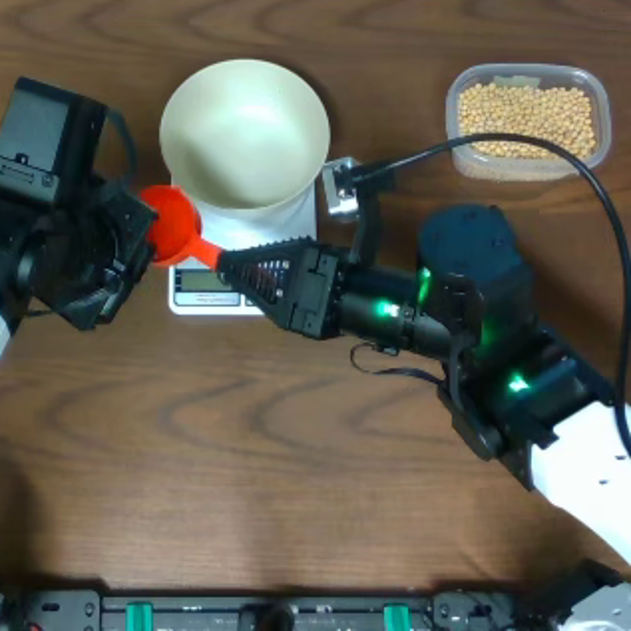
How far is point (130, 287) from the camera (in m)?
0.657
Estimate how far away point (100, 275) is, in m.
0.619
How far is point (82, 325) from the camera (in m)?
0.644
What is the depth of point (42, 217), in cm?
48.9
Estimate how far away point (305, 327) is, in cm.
62.6
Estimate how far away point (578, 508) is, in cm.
53.8
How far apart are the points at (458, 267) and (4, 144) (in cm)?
27.8
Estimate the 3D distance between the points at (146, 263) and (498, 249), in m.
0.242
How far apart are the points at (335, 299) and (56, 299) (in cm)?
19.8
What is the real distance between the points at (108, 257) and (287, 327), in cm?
13.8
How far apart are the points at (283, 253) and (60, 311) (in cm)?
16.5
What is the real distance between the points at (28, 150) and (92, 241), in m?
0.094
